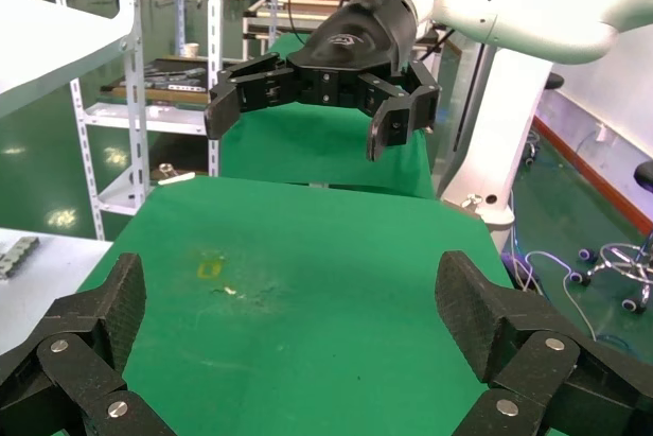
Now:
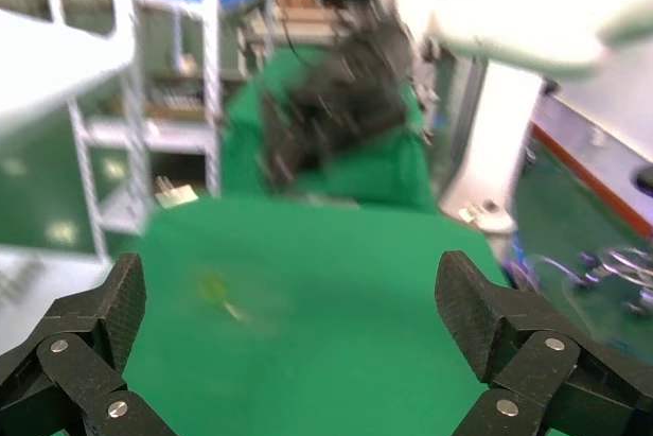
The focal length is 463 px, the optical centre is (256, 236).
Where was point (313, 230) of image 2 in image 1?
[313, 215]
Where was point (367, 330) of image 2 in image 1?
[365, 314]
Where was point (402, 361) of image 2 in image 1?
[399, 344]
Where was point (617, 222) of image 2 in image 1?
[619, 218]
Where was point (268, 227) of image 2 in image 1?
[268, 211]
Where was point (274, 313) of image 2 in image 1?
[271, 295]
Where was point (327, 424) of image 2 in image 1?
[321, 405]
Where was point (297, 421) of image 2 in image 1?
[292, 401]
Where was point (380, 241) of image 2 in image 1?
[380, 227]
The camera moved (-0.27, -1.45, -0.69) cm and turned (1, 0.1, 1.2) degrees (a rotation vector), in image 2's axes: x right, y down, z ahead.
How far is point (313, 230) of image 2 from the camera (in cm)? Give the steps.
Match in image 1: (313, 215)
Lens distortion: small
Without the rotation = (313, 215) rotated by (-1, -0.1, -1.2) degrees = (312, 222)
Shift in y = 222 - 230 = -8 px, too small to triangulate
Estimated depth ~ 81.5 cm
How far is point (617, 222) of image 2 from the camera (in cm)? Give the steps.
Match in image 1: (619, 218)
Lens distortion: small
Without the rotation = (619, 218) rotated by (-1, -0.1, -1.2) degrees = (617, 219)
Shift in y = 219 - 222 = -3 px, too small to triangulate
Estimated depth ~ 244.4 cm
